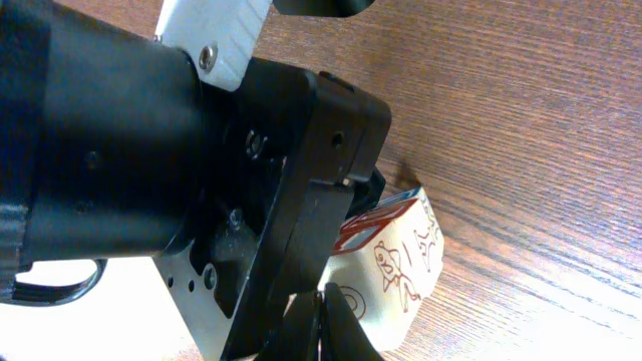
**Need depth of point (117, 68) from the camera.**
Approx. 6.4 centimeters

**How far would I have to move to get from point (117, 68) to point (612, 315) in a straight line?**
Approx. 21.1 centimeters

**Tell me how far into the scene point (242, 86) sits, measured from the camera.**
Approx. 7.6 centimeters

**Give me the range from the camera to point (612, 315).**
Approx. 14.8 centimeters

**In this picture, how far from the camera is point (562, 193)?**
Approx. 14.9 centimeters

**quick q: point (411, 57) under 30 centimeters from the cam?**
Yes

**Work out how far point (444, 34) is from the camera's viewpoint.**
Approx. 15.7 centimeters

